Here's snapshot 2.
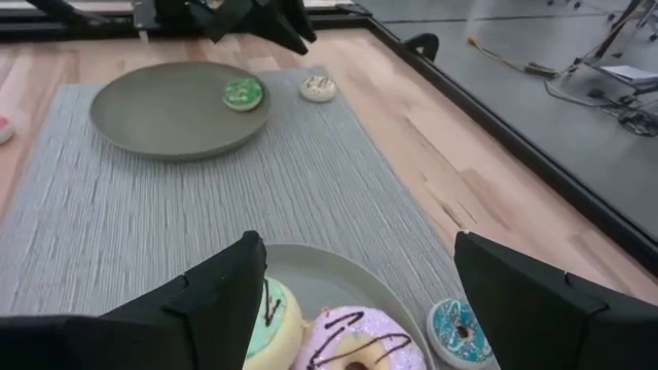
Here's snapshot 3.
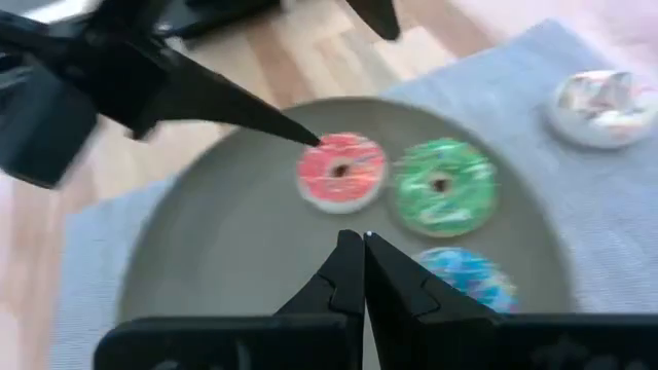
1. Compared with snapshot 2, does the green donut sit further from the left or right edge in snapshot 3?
left
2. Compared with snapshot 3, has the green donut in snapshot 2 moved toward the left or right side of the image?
left
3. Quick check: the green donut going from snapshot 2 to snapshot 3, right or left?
right
